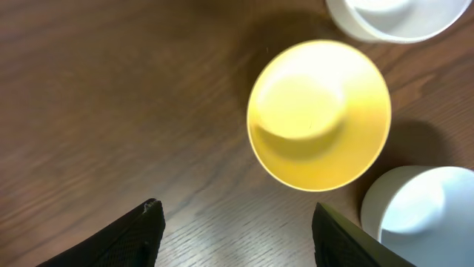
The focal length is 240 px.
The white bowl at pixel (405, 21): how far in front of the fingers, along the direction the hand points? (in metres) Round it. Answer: 0.18 meters
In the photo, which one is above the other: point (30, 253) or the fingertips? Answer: the fingertips
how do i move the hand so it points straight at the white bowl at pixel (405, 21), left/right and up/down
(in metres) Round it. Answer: right 0.16 meters / up 0.07 meters
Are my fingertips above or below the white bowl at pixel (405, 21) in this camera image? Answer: below
